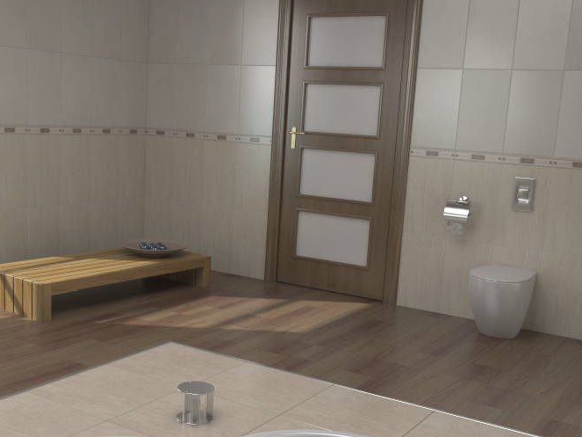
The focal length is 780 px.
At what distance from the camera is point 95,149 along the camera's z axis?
5.85 metres

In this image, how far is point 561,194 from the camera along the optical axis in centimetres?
471

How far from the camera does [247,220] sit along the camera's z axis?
5.89 meters

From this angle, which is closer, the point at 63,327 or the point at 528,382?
the point at 528,382

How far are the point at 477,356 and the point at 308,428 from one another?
1478mm

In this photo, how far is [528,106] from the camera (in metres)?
4.77

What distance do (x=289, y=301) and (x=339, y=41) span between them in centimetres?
180

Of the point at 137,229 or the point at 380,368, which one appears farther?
the point at 137,229

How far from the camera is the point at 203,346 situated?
4.10m

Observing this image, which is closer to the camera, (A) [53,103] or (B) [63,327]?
(B) [63,327]

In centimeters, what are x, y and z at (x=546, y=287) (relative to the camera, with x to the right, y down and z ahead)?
(156, 42, 480)

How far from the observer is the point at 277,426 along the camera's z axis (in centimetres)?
310

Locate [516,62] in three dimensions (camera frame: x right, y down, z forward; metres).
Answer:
(1.35, -0.93, 4.79)

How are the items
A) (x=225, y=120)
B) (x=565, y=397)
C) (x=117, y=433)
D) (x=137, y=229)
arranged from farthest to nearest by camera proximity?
(x=137, y=229), (x=225, y=120), (x=565, y=397), (x=117, y=433)

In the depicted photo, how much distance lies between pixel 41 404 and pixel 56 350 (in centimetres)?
74

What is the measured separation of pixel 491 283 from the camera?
14.6 ft

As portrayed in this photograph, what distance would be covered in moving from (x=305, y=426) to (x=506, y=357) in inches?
62.5

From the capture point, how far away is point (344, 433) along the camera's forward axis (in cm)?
303

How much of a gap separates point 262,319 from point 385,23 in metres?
2.10

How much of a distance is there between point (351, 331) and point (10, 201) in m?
2.47

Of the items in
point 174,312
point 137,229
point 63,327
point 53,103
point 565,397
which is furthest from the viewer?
point 137,229

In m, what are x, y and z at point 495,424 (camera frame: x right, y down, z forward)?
(0.87, 0.87, 3.29)

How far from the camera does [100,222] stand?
598 cm
